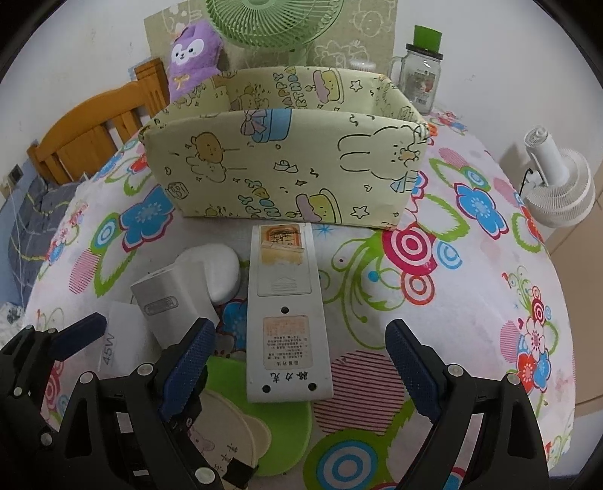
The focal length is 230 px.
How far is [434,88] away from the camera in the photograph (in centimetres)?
28.7

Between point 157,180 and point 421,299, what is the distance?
0.739ft

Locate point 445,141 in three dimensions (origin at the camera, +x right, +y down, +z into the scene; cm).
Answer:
(23.3, -18.7, 28.5)

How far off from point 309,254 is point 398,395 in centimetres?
11.0

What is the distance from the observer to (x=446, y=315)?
0.472 feet

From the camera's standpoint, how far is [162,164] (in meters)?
0.14

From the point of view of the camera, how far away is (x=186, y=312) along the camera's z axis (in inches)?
4.42

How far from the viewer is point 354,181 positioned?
140mm

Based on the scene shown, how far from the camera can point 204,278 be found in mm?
138

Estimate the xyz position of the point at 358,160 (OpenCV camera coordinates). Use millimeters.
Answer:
(35, -58, 126)

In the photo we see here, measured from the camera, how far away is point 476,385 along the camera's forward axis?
0.178ft

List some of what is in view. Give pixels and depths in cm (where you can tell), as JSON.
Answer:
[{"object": "green fan", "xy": [267, 22]}, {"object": "white remote", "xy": [288, 320], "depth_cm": 12.4}, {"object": "flower-print tablecloth", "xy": [470, 301], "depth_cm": 14.8}, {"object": "white rounded case", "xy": [221, 270], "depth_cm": 15.1}, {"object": "white fan", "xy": [557, 185]}, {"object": "green lid", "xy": [427, 39]}]

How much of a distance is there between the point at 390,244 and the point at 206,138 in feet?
0.51

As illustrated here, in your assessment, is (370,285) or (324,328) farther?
(370,285)

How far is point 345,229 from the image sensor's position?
187 mm

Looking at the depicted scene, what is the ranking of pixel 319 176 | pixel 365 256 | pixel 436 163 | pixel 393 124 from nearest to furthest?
1. pixel 393 124
2. pixel 319 176
3. pixel 365 256
4. pixel 436 163

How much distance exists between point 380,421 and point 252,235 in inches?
5.97

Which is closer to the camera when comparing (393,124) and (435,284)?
(393,124)
